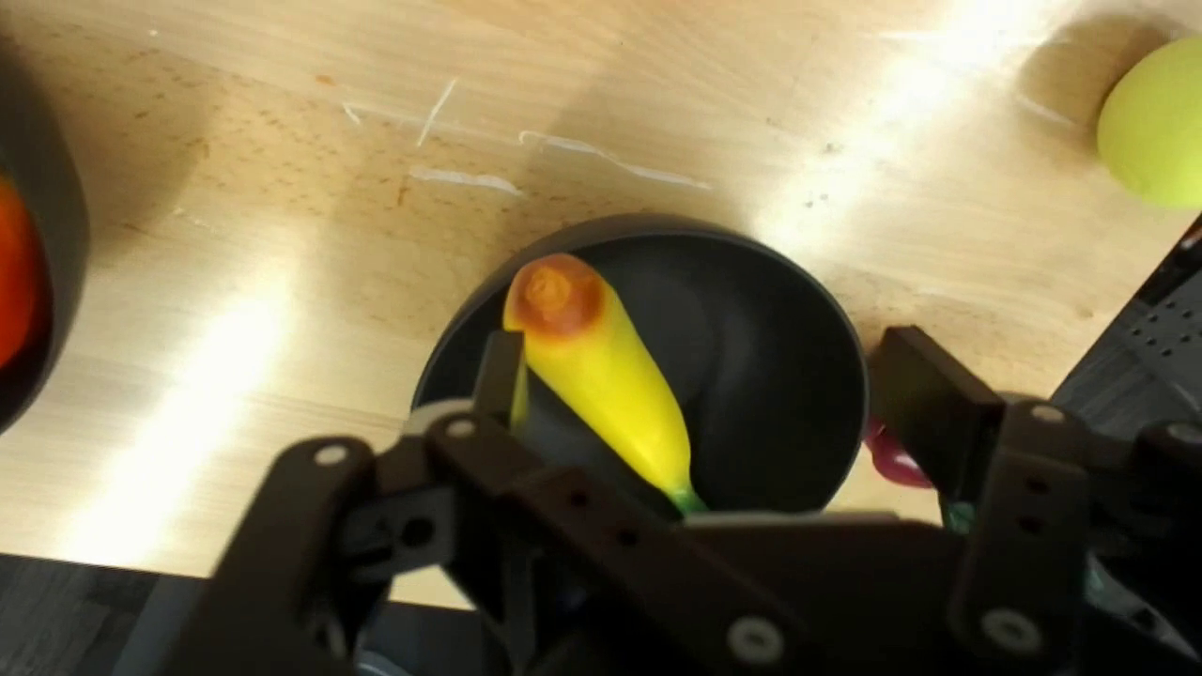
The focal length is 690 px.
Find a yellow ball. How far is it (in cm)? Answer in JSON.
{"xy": [1149, 123], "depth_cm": 24.5}
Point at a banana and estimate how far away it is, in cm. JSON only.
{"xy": [624, 402], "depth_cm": 24.1}
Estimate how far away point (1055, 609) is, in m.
0.070
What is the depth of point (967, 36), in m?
0.254
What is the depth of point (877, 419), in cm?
30.1
